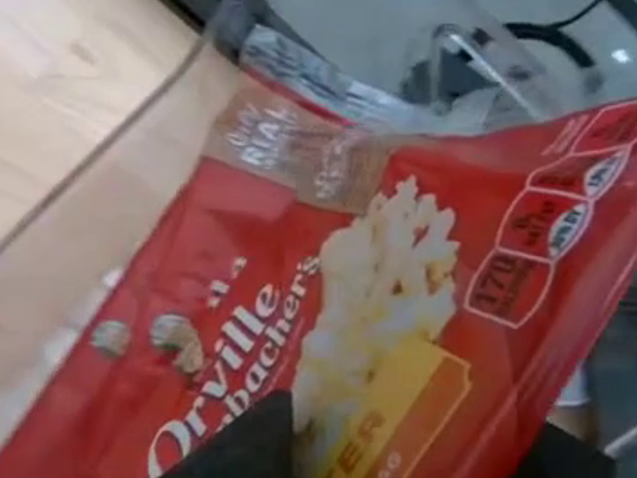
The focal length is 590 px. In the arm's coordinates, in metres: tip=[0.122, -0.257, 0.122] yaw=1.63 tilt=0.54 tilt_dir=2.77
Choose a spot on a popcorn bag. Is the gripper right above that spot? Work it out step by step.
Popcorn bag: at (383, 273)
Spot straight below the gripper: (373, 410)
Gap right in the picture ≈ 0.000 m
Gap up in the picture ≈ 0.025 m
Picture right, in the arm's axes = (cos(yaw), sin(yaw)) = (cos(1.63), sin(1.63)) = (-0.059, 0.998)
Picture up, in the arm's axes = (-sin(yaw), cos(yaw)) = (-0.998, -0.059)
Move = gap right * picture right + gap up * picture up = 0.000 * (-0.059, 0.998) + 0.025 * (-0.998, -0.059) = (-0.025, -0.001) m
Goal = tip + move = (0.122, -0.257) + (-0.025, -0.001) = (0.097, -0.258) m
Length of the move = sqrt((-0.025)^2 + (-0.001)^2) = 0.025 m
Lined up (within 0.02 m)? 0.025 >= 0.02, so no
